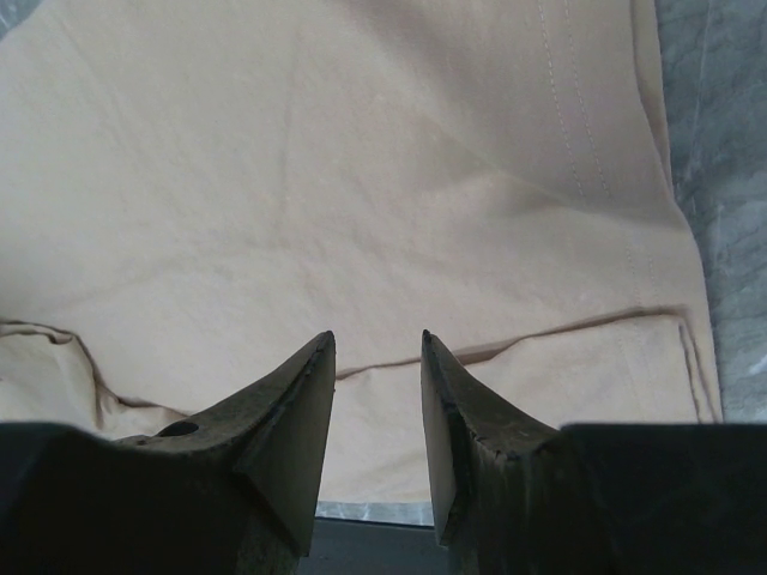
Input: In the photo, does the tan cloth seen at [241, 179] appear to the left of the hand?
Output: Yes.
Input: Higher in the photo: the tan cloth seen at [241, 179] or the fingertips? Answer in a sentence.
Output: The tan cloth seen at [241, 179] is higher in the photo.
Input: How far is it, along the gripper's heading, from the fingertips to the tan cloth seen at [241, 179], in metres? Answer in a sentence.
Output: Ignoring sideways offset, the tan cloth seen at [241, 179] is ahead of the fingertips along the tool axis by 0.082 m.
